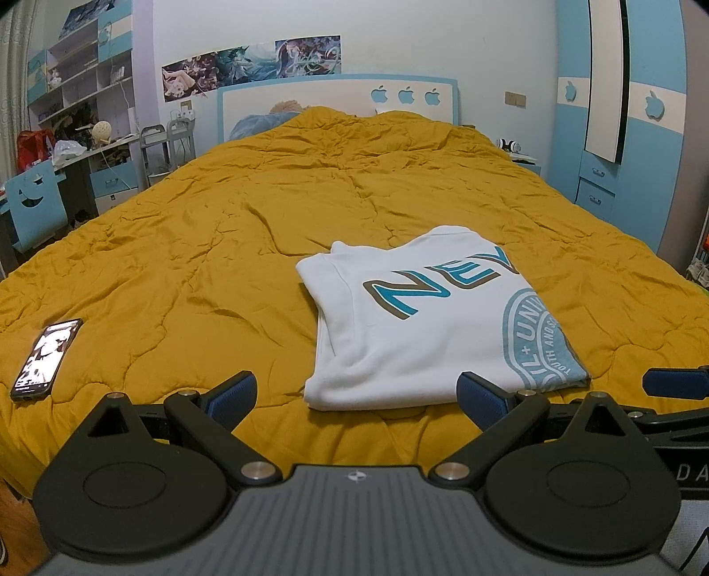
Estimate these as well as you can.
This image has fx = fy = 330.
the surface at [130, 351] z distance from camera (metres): 0.285
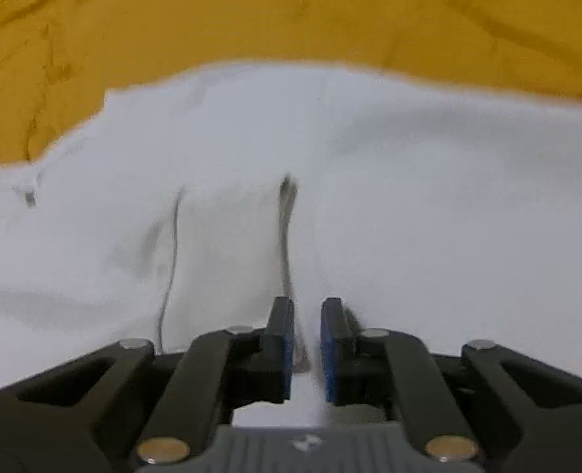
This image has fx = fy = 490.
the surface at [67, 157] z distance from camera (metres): 0.318
